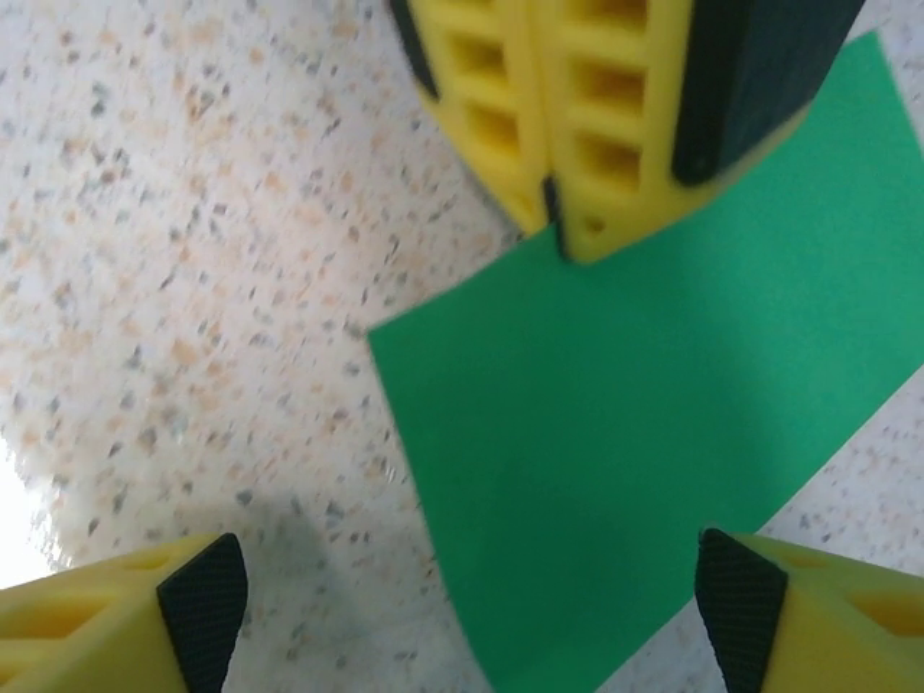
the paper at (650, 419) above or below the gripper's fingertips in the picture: Above.
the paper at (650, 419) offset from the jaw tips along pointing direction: 1.9 inches.
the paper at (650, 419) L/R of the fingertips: Right.
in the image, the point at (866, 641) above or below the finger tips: Below.
